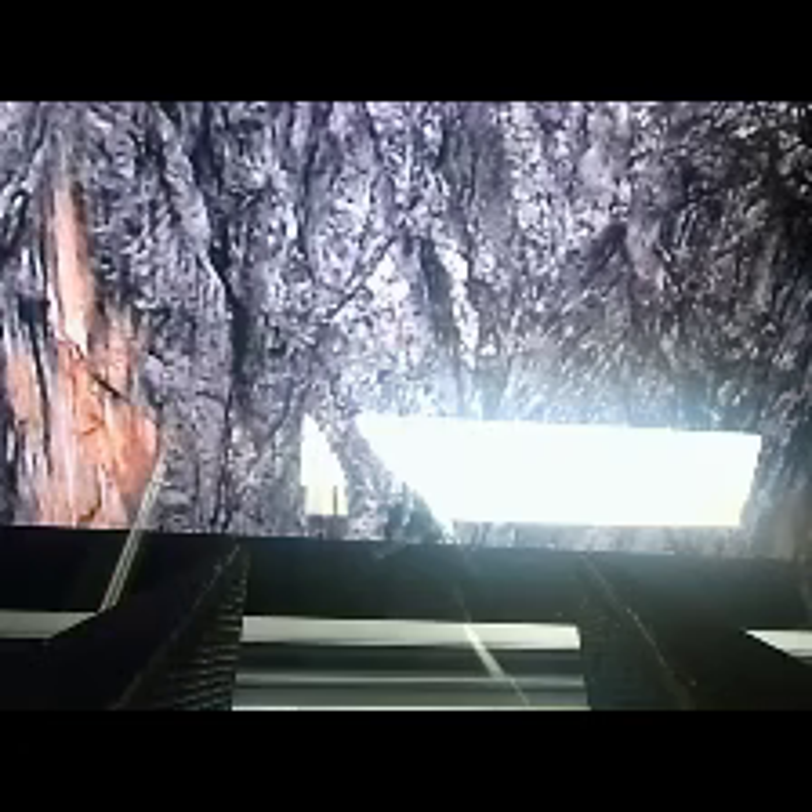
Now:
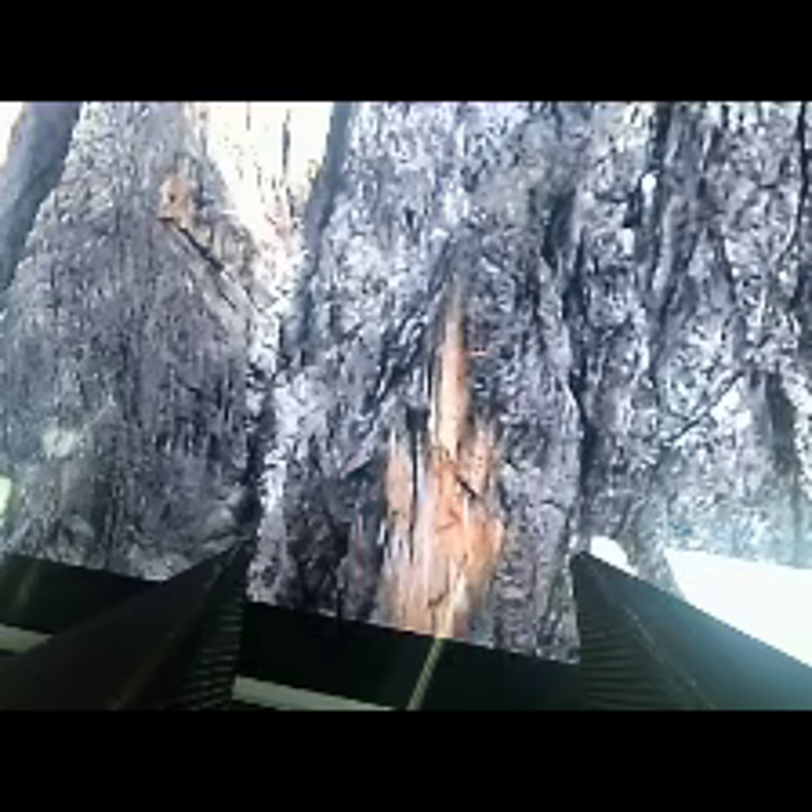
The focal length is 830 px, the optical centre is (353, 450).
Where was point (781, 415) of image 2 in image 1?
[436, 282]
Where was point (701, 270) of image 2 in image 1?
[342, 124]
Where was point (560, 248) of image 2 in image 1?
[182, 102]
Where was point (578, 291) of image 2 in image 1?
[208, 150]
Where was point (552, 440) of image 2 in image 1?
[199, 325]
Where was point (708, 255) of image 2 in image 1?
[348, 108]
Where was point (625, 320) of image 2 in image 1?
[265, 184]
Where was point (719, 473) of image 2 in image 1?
[381, 348]
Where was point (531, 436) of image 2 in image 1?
[174, 322]
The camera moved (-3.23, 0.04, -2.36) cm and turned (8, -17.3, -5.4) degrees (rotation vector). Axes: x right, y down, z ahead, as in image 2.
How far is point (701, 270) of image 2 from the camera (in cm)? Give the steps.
In image 1: (342, 124)
Lens distortion: small
Corrected for the turn = (342, 124) rotated by (-8, 17.3, 5.4) degrees = (620, 253)
Parallax in x = 620 − 701 = -81 px
Pixels from centre = 620 − 353 = 267 px
Depth = (focal length × move right − pixels from centre × move ahead) / parallax = (830 × (-3.23) − 267 × (-2.36)) / (-81) = (-2680.9 − (-630.12)) / (-81) = -2050.78 / (-81) = 25.3 cm
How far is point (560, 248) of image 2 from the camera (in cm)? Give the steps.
In image 1: (182, 102)
Lens distortion: small
Corrected for the turn = (182, 102) rotated by (-8, 17.3, 5.4) degrees = (464, 233)
Parallax in x = 464 − 560 = -96 px
Pixels from centre = 464 − 353 = 111 px
Depth = (focal length × move right − pixels from centre × move ahead) / parallax = (830 × (-3.23) − 111 × (-2.36)) / (-96) = (-2680.9 − (-261.96)) / (-96) = -2418.94 / (-96) = 25.2 cm
